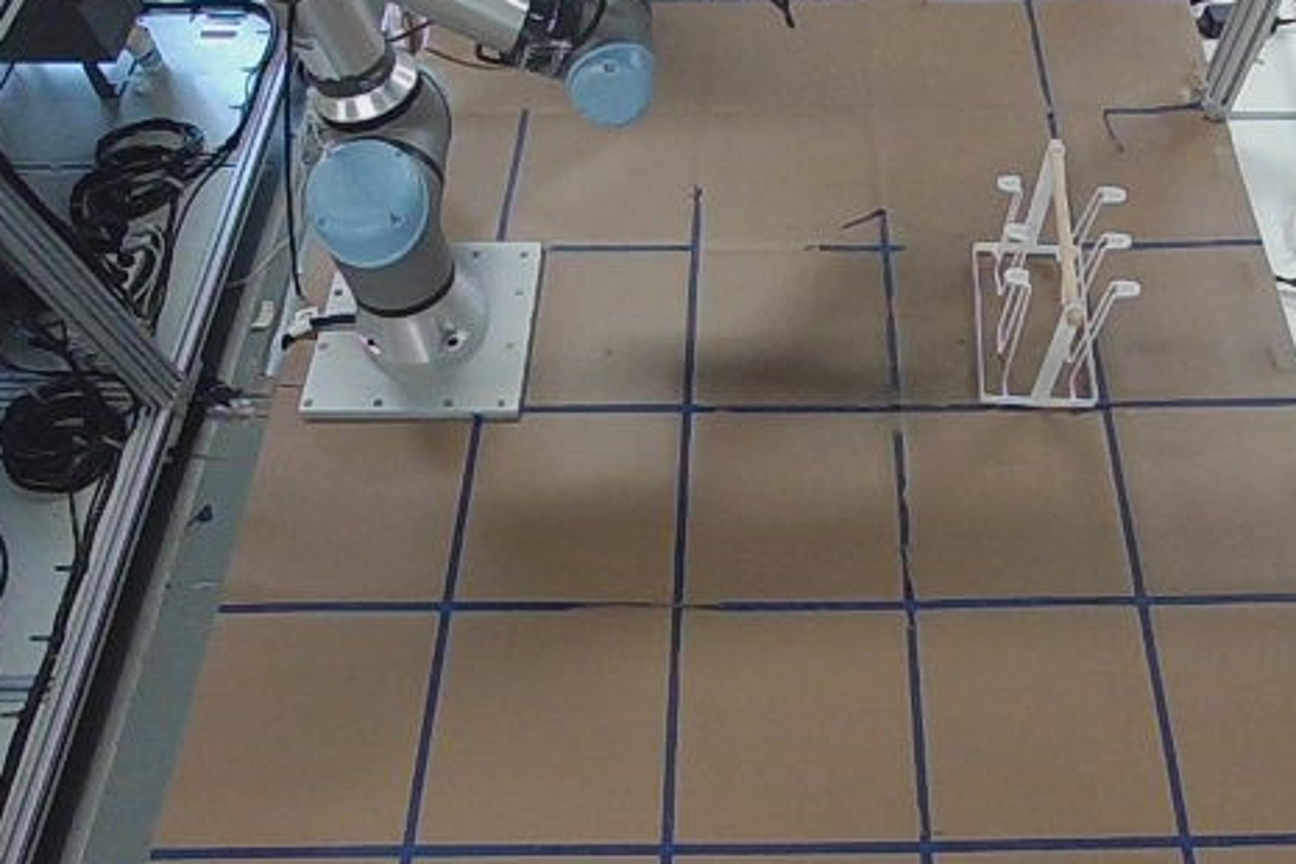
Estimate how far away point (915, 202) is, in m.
1.34
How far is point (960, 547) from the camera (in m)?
1.09
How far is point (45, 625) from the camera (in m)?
1.76
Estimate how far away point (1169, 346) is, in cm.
121.6
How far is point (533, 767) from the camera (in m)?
0.98
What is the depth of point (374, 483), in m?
1.14
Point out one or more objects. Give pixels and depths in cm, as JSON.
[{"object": "white wire cup rack", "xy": [1038, 319], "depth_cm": 122.8}]
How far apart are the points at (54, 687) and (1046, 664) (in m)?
1.62
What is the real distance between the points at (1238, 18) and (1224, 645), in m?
0.80
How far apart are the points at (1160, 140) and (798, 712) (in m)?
0.92
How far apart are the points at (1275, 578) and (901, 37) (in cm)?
91.7
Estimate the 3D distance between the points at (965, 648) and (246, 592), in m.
0.74
